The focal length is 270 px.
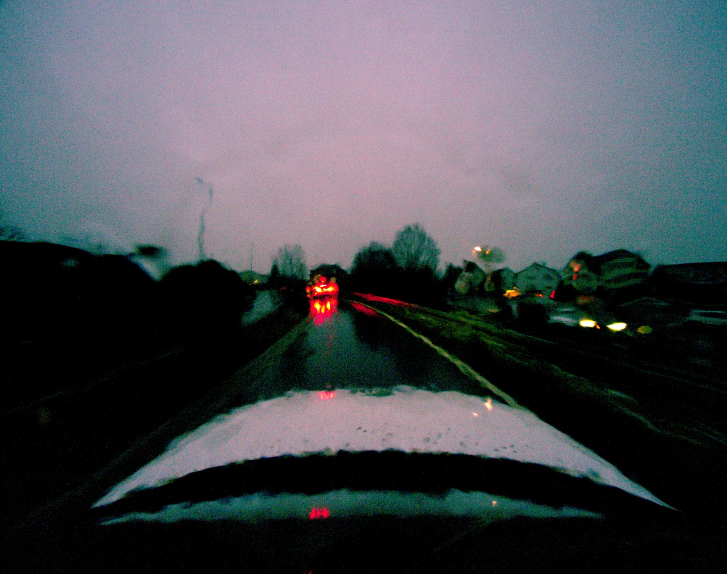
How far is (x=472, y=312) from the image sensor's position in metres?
32.8

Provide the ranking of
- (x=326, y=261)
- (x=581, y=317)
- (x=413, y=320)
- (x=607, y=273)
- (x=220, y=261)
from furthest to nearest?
(x=607, y=273), (x=326, y=261), (x=581, y=317), (x=413, y=320), (x=220, y=261)

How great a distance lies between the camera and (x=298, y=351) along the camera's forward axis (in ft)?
21.8

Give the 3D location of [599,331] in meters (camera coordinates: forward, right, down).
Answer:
(16.74, 14.19, 2.81)

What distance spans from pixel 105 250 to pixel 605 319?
29.1 metres

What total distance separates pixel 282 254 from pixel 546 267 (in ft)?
268

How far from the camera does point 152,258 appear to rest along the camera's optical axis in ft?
51.2

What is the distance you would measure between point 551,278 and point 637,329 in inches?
2794

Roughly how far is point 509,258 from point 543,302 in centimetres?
1926

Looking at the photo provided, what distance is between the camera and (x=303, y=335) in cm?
883

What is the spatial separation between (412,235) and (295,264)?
40.0 feet

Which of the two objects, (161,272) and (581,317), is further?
(581,317)

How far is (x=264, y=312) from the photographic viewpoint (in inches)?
419

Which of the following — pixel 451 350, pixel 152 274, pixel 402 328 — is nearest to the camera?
pixel 451 350

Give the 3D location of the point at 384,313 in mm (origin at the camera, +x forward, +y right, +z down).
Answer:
(14592, 883, 1493)

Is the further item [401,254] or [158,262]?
[401,254]

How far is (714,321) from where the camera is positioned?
1958cm

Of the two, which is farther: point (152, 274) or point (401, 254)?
point (401, 254)

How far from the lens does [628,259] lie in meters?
72.3

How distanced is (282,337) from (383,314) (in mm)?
7793

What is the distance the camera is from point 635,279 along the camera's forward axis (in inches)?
2882

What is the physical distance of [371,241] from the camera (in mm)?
35377

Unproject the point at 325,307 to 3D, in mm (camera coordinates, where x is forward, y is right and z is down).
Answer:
(35466, -5675, 2878)
